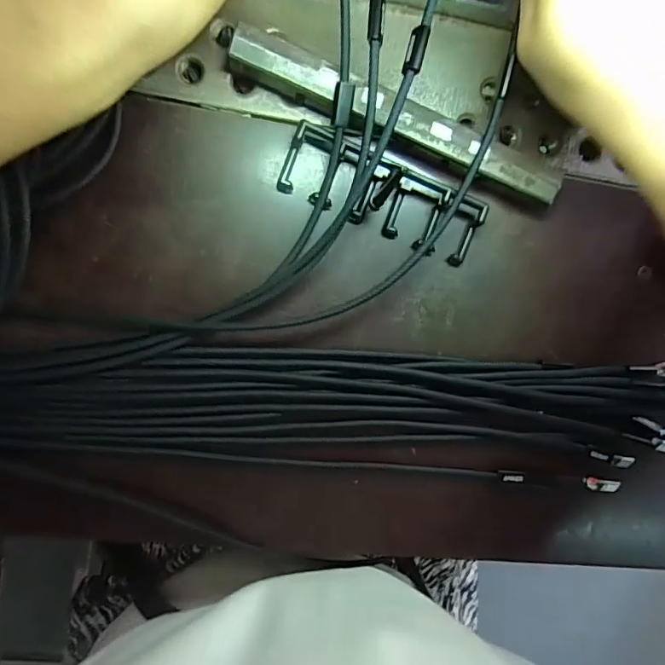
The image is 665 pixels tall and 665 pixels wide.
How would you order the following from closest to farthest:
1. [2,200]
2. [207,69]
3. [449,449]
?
[2,200] → [207,69] → [449,449]

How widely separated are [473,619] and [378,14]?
20.49 inches

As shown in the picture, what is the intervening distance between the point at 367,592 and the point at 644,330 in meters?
0.219

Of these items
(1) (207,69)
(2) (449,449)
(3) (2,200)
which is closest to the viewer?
(3) (2,200)

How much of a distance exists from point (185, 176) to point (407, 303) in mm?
134

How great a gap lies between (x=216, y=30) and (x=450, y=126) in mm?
126

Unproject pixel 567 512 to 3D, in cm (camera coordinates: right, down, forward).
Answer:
(14.3, 11.0, 29.2)

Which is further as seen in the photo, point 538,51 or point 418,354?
point 418,354

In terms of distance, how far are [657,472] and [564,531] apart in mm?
67

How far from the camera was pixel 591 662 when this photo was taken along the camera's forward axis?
0.537m

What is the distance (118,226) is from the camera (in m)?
0.240

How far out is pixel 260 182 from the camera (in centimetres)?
25.0

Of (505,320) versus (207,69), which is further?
(505,320)

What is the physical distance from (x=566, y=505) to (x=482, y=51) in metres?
0.267

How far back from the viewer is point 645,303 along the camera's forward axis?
0.284m

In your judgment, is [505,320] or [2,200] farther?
[505,320]

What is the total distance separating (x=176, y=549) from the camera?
38.8cm

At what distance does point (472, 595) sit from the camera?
0.488m

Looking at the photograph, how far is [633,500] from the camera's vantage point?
29.5cm

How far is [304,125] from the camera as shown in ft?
0.778

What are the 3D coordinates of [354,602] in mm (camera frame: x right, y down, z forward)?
(10, 122, 216)

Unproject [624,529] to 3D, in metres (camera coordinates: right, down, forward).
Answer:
(0.181, 0.122, 0.297)

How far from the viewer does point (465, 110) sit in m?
0.261
